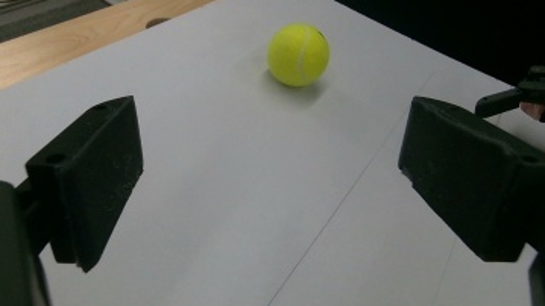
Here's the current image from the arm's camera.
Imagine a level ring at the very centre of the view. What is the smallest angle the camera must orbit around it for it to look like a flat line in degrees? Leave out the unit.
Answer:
49
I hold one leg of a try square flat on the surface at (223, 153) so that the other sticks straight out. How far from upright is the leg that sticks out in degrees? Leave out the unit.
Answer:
0
